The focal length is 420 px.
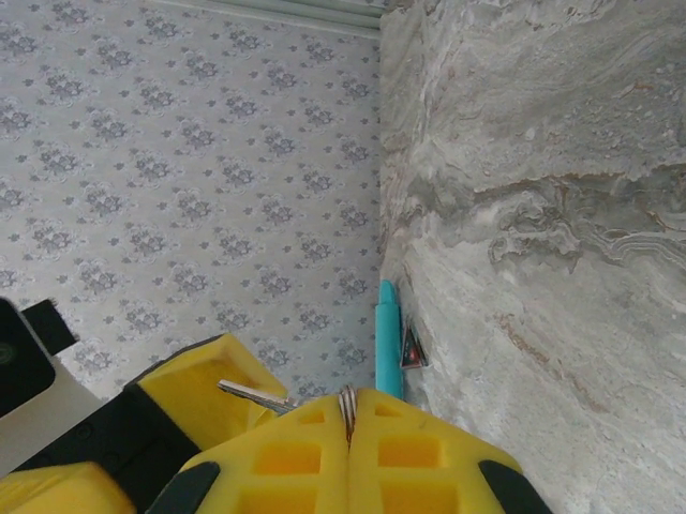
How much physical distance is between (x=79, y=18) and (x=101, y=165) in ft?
0.760

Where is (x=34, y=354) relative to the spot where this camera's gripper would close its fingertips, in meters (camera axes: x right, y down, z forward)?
(-0.124, 0.003, 0.071)

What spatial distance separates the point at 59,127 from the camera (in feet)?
2.021

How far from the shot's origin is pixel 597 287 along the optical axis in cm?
26.1

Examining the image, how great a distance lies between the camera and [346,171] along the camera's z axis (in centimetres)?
72.0

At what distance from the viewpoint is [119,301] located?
614 millimetres

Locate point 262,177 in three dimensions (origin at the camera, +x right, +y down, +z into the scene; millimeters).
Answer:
(-135, -131, 684)

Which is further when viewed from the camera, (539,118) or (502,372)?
(502,372)

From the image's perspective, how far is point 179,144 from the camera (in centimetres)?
65.6

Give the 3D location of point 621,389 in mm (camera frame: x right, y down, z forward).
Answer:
(162, 77, 242)

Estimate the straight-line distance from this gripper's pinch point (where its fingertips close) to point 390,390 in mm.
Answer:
472

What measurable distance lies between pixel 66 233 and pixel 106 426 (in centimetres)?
55.1

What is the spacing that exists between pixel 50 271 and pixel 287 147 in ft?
1.311

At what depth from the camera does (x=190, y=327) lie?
635 mm

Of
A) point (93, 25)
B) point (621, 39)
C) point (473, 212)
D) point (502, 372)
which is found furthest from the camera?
point (93, 25)

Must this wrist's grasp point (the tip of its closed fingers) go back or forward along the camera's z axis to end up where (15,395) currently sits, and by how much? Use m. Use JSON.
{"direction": "forward", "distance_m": 0.063}

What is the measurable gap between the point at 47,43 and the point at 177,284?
16.15 inches

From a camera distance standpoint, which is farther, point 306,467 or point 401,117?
point 401,117

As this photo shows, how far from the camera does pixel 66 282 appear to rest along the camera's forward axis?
23.59 inches

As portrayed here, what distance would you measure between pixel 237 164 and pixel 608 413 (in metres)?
0.593

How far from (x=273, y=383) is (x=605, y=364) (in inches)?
8.59

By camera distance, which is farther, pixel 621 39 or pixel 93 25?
pixel 93 25

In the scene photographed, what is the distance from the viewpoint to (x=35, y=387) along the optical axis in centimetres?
16.2

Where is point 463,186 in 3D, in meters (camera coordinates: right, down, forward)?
(0.120, -0.071, 0.422)

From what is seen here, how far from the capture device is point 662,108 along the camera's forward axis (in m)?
0.223

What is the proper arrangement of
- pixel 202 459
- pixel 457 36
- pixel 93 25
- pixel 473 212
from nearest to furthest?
pixel 202 459, pixel 473 212, pixel 457 36, pixel 93 25

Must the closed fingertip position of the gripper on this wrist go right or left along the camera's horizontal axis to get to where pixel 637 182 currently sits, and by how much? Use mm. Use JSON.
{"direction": "right", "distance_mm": 166}
